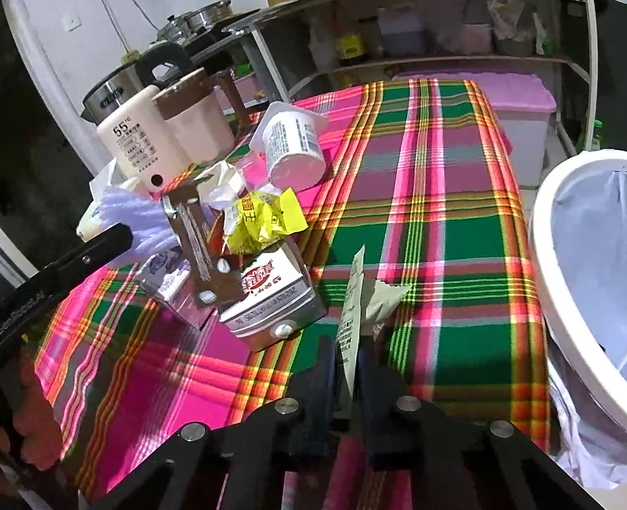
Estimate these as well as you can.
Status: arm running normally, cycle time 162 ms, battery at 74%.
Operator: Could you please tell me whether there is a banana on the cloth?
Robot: No, there isn't.
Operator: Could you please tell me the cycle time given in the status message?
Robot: 162 ms
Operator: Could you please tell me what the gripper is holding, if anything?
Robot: The gripper is holding a crumpled, pale grey-green wrapper between its black jaws.
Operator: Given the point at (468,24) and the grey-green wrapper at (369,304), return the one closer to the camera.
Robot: the grey-green wrapper at (369,304)
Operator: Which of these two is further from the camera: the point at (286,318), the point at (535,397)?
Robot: the point at (286,318)
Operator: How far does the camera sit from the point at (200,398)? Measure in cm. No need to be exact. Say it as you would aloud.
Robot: sixteen centimetres
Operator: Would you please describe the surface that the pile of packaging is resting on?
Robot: The pile rests on a surface covered with a colourful plaid cloth in pink, green, yellow and red.
